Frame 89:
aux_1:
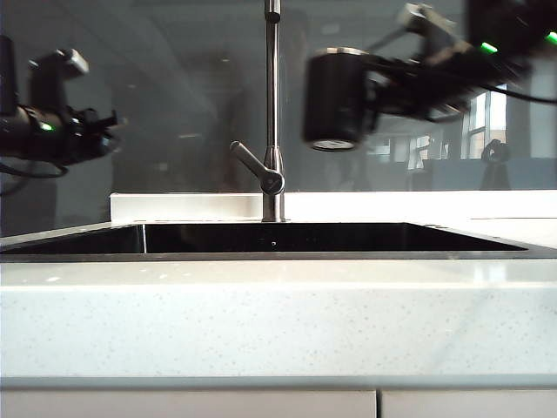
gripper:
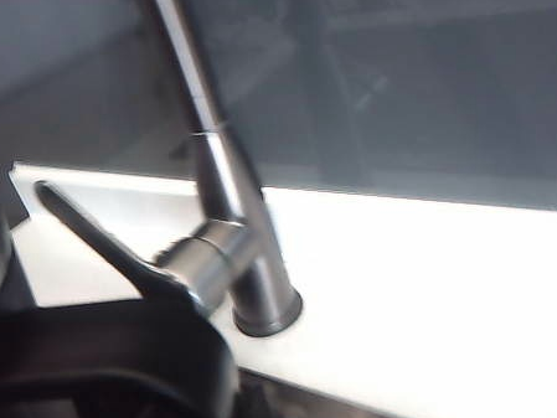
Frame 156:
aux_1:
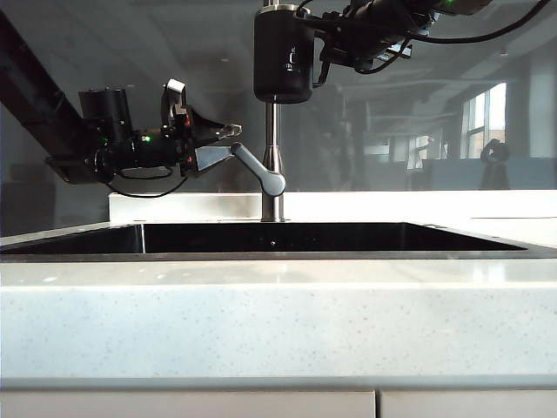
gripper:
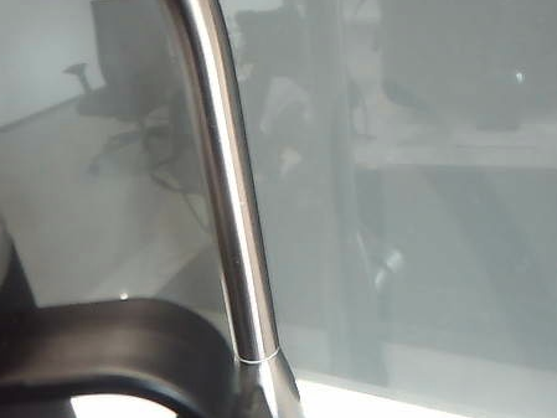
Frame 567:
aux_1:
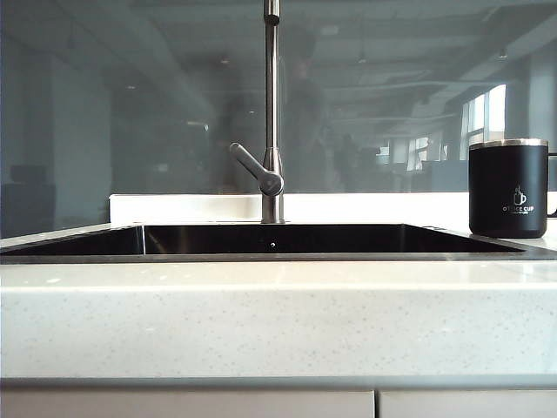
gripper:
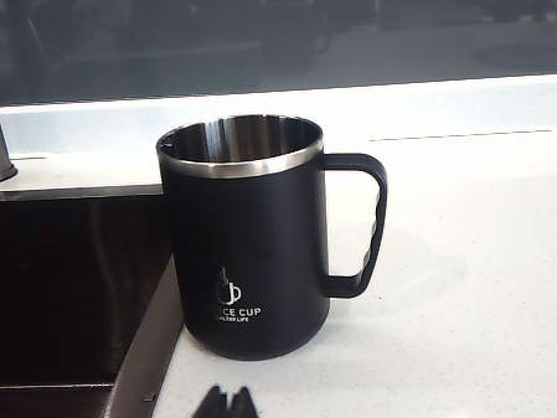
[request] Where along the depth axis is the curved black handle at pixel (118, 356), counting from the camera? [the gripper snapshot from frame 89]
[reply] 7.7 cm
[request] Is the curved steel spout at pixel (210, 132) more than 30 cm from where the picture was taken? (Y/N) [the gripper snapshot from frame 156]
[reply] N
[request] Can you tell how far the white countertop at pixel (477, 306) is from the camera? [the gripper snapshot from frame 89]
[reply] 35.4 cm
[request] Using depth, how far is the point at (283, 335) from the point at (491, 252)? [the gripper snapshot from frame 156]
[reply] 15.1 cm
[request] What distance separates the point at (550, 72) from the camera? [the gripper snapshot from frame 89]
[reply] 28.1 cm
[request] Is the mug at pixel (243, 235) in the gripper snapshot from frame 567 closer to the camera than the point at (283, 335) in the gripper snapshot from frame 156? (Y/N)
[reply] Y
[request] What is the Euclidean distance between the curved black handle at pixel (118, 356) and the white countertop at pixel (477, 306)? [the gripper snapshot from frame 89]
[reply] 31.6 cm
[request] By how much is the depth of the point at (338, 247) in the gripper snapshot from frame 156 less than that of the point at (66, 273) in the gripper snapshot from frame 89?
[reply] 16.5 cm
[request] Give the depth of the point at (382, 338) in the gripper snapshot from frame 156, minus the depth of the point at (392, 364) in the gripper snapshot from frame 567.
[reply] 6.9 cm
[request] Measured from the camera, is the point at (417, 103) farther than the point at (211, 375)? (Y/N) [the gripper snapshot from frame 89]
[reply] Y
